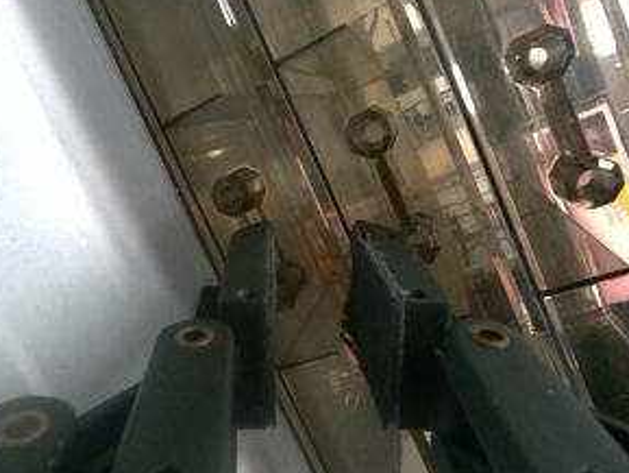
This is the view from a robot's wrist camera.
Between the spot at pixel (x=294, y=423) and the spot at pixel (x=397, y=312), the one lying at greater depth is the spot at pixel (x=294, y=423).
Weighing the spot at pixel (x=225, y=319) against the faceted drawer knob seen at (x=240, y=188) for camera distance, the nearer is the spot at pixel (x=225, y=319).
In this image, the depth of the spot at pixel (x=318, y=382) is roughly 12 centimeters.
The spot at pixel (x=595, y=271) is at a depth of 10 centimeters.
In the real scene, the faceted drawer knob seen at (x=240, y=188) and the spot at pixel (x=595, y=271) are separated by 8 centimeters, point to point.
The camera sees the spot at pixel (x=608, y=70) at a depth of 9 centimeters.
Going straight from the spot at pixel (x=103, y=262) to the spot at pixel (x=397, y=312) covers 6 centimeters.
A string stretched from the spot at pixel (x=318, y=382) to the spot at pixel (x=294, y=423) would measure 2 centimeters.
